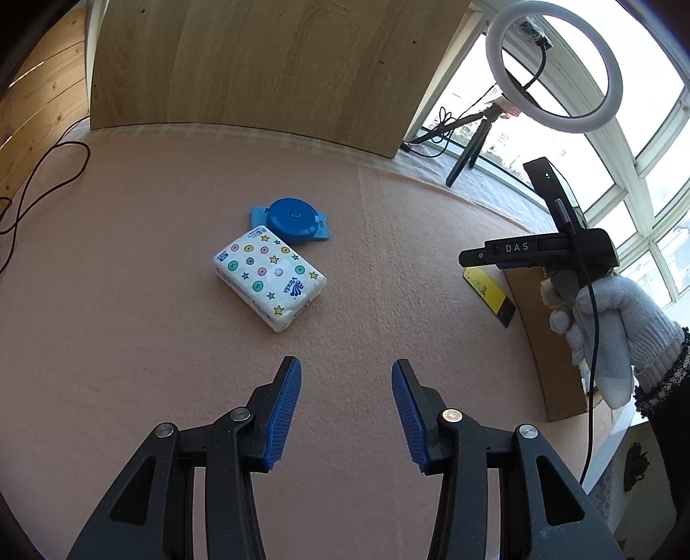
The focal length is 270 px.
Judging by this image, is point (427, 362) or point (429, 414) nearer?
point (429, 414)

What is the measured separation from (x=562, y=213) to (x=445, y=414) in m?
0.205

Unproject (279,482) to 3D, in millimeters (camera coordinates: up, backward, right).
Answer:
(-127, -142, -45)

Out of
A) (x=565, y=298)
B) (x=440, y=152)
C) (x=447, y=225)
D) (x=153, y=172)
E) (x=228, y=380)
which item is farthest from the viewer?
(x=440, y=152)

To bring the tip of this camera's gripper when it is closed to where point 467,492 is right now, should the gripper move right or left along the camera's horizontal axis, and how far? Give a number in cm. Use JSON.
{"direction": "right", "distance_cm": 2.9}

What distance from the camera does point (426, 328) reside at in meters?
0.248

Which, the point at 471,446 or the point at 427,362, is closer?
the point at 471,446

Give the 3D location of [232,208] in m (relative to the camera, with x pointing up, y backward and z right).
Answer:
(0.086, -0.239, -0.114)

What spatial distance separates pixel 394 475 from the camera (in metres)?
0.169

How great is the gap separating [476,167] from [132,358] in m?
0.733

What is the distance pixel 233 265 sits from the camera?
0.589 feet

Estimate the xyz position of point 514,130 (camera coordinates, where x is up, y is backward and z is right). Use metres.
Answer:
(0.431, -0.495, 0.443)

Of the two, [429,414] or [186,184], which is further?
[186,184]

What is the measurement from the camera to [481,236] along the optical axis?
1.248ft

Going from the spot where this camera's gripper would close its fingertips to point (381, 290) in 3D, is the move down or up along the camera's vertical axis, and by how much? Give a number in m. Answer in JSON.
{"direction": "up", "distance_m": 0.038}

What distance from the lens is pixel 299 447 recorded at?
0.523 feet

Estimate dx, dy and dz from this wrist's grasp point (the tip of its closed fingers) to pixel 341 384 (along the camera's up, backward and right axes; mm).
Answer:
(-34, -63, -4)

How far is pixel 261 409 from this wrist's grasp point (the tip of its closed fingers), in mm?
57

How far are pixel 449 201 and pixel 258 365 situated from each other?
377mm

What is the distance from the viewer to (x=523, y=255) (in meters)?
0.190

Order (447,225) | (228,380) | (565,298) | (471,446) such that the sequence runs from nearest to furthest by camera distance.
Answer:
1. (471,446)
2. (228,380)
3. (565,298)
4. (447,225)

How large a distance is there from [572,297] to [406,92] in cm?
35.3

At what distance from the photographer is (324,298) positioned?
225 millimetres

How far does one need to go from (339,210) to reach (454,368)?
207 millimetres

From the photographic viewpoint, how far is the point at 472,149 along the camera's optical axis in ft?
1.293

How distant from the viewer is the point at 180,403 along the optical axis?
14.4cm

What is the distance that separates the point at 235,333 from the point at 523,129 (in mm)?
787
